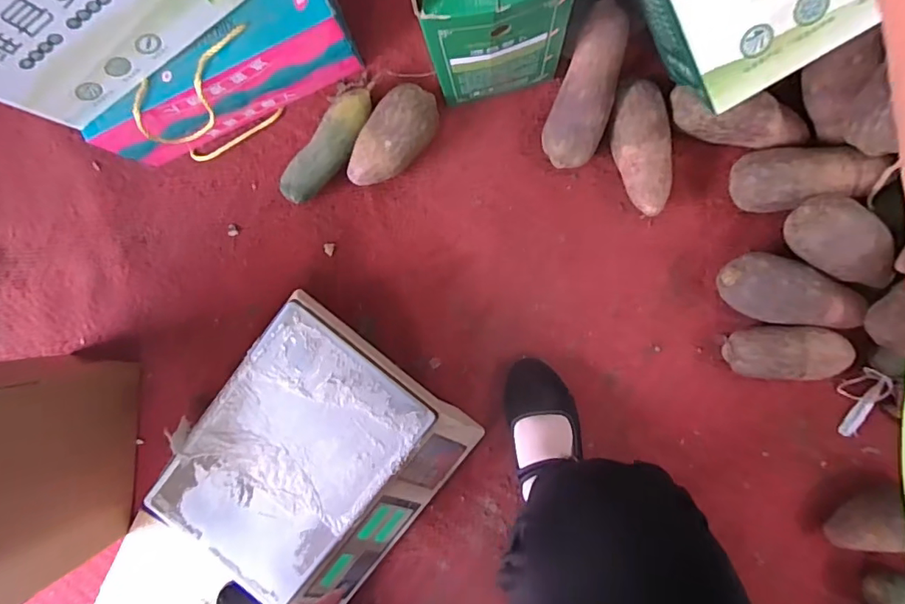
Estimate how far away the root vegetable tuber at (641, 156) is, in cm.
63.6
